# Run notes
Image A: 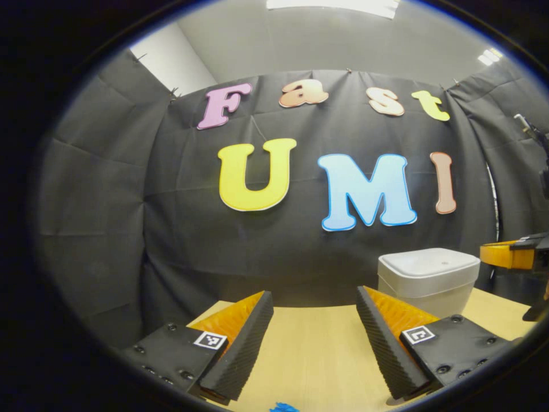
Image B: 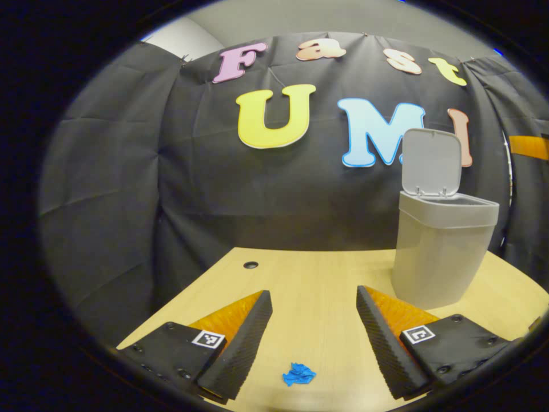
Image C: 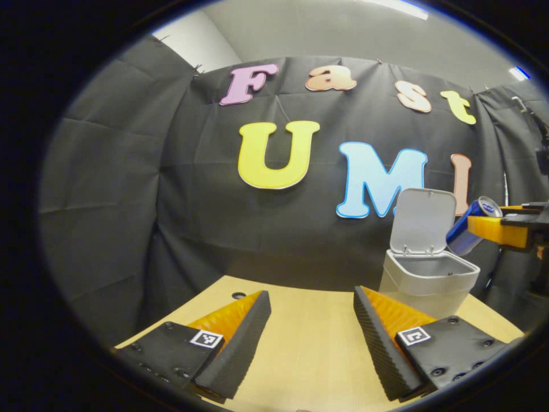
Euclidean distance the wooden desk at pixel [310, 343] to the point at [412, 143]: 96.5 cm.
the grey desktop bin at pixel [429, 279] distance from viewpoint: 22.1 cm.
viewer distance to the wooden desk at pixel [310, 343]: 37.1 cm.
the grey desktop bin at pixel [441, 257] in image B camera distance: 22.7 cm.
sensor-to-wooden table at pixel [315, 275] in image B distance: 54.9 cm.
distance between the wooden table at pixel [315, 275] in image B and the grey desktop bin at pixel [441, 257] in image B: 39.9 cm.
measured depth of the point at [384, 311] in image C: 8.4 cm.
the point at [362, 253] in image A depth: 64.7 cm.
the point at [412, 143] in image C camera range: 60.4 cm.
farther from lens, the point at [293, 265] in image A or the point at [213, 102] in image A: The point at [213, 102] in image A.
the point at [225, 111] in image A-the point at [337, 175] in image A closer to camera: The point at [337, 175] in image A.
